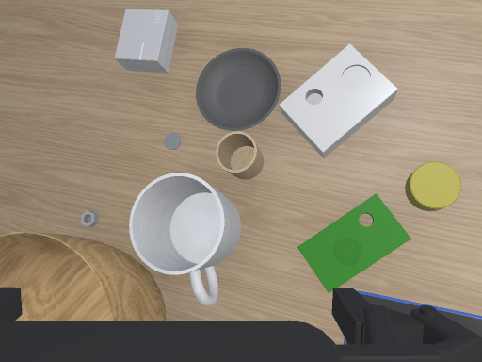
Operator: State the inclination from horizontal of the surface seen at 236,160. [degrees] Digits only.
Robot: 1
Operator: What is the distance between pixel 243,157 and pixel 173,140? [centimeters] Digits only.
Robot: 8
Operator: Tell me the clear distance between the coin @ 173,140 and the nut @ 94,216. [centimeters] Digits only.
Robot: 11
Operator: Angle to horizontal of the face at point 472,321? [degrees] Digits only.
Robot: 2
